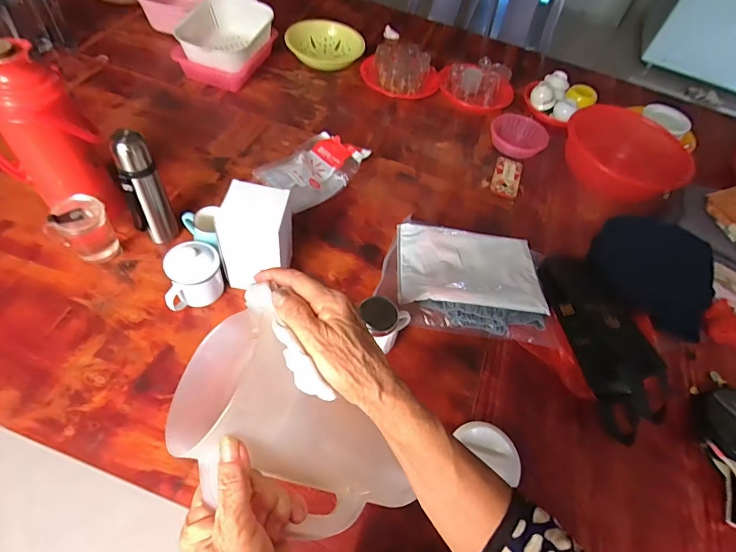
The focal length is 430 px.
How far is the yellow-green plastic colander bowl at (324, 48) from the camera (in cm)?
140.4
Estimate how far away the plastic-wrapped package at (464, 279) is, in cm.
91.5
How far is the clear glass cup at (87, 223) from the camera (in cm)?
82.9
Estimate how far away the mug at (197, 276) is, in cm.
80.2
